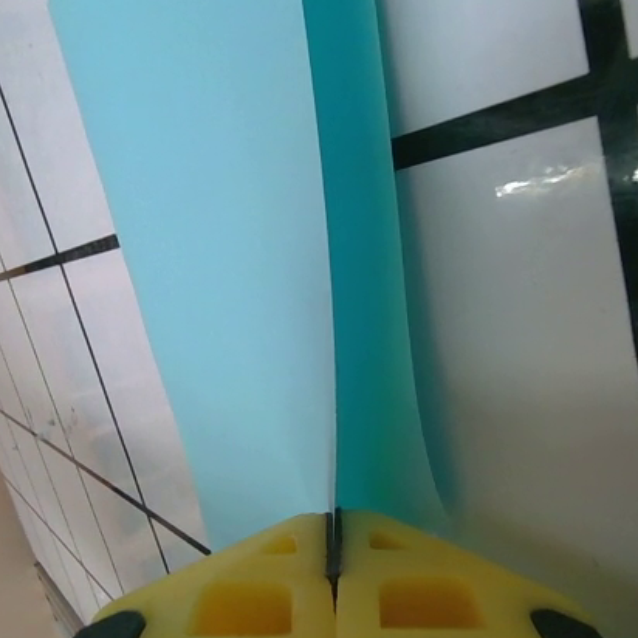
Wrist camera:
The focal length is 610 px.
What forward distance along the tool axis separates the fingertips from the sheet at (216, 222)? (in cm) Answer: ~4.2cm.
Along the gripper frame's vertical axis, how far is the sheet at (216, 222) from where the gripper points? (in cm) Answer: Up: 3.8cm.
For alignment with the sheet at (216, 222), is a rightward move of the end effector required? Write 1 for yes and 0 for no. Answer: 0
